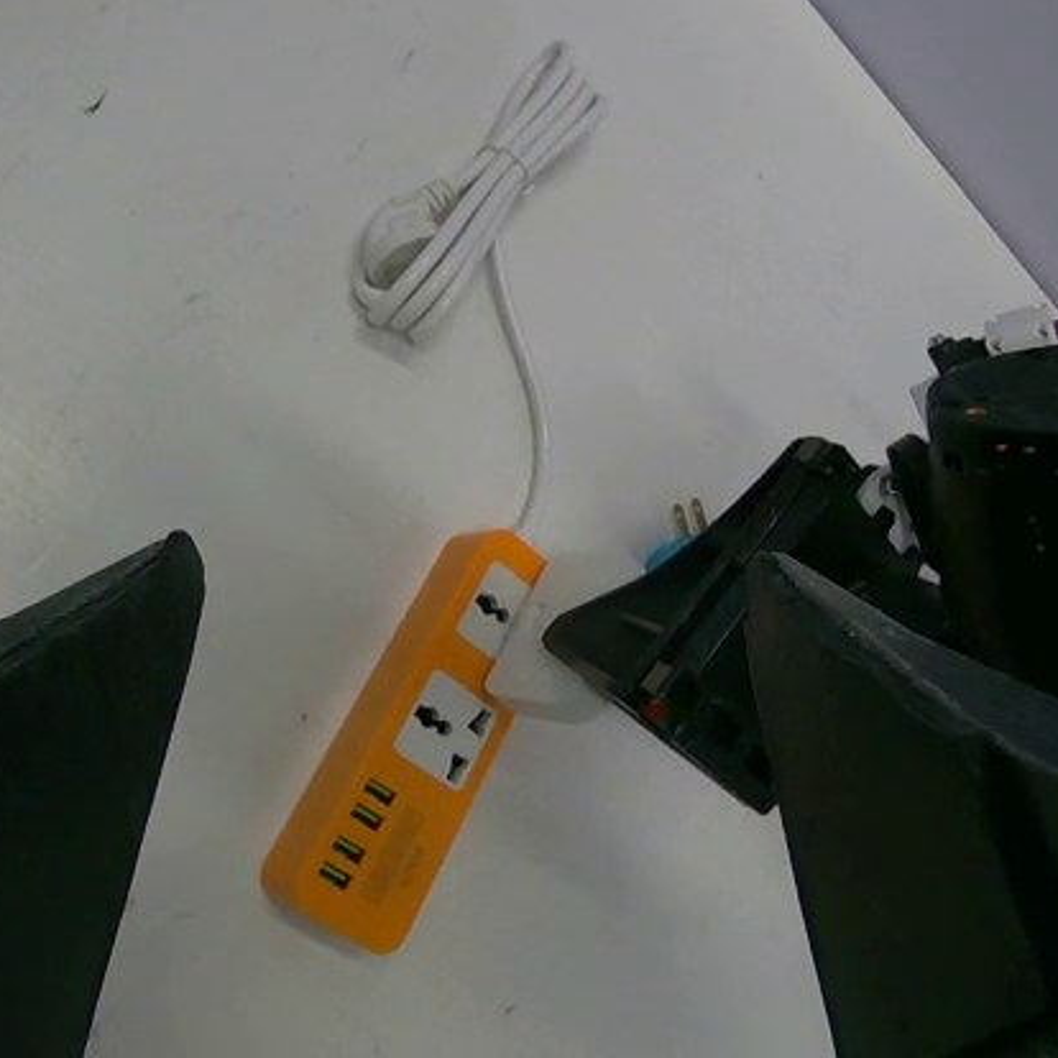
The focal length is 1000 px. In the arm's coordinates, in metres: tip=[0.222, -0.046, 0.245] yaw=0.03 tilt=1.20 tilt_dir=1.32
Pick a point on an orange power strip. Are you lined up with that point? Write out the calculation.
Orange power strip: pixel (364, 847)
Where the gripper would land if lowered vertically: (91, 626)
Error right in the image ≈ 0.090 m
Error up in the image ≈ -0.074 m
Image right, in the arm's axes = (cos(yaw), sin(yaw)) = (cos(0.03), sin(0.03)) = (1.000, 0.030)
Image up, in the arm's axes = (-sin(yaw), cos(yaw)) = (-0.030, 1.000)
Move = error right × image right + error up × image up = 0.090 × (1.000, 0.030) + (-0.074) × (-0.030, 1.000) = (0.092, -0.071) m
New position = tip + move = (0.222, -0.046) + (0.092, -0.071) = (0.314, -0.117) m
Distance to move = √(0.092² + (-0.071)²) = 0.116 m
Lined up (within 0.02 m)? 0.116 ≥ 0.02, so no
